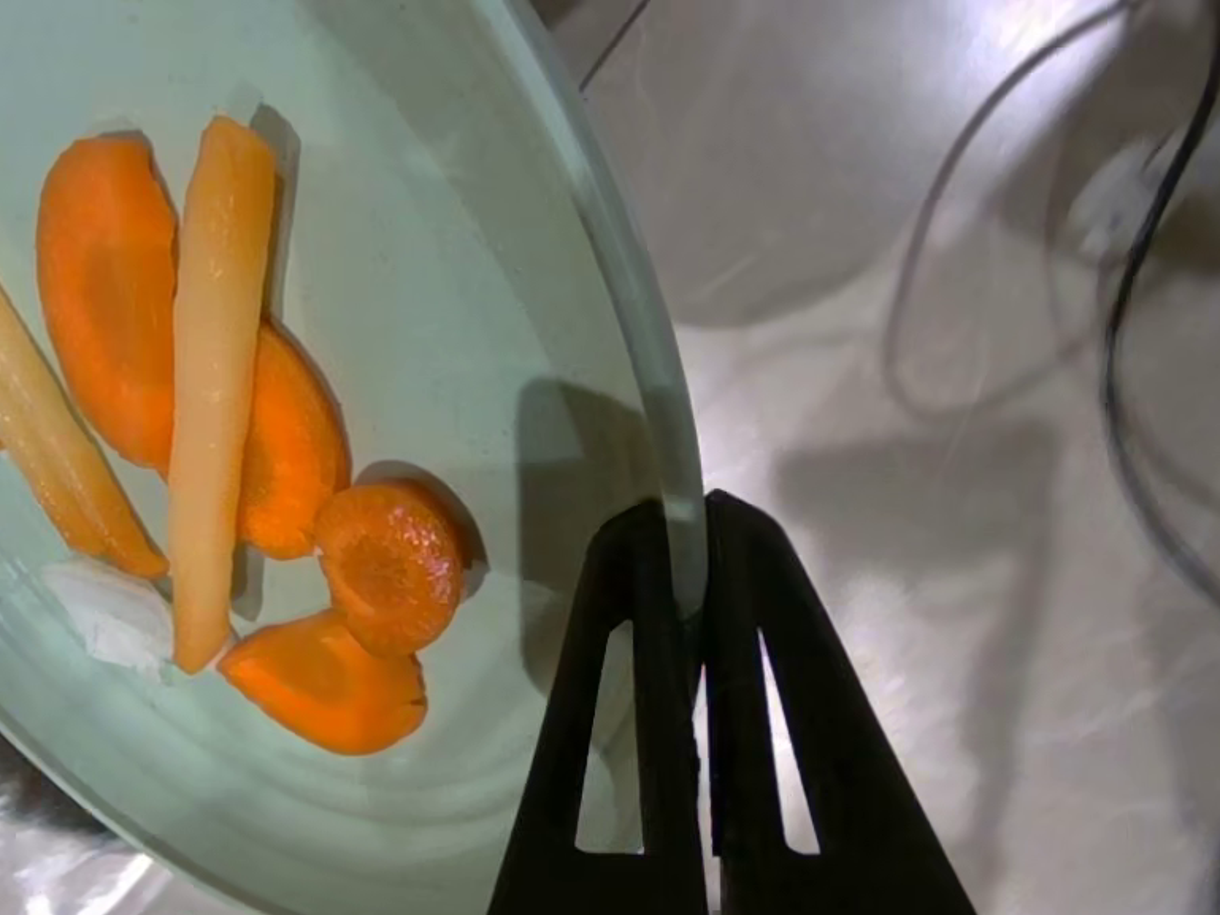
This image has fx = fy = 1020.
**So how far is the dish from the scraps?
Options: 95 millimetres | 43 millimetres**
43 millimetres

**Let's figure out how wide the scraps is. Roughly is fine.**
11 millimetres.

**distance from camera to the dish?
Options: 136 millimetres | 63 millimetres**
136 millimetres

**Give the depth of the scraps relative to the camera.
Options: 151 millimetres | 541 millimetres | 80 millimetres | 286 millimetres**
151 millimetres

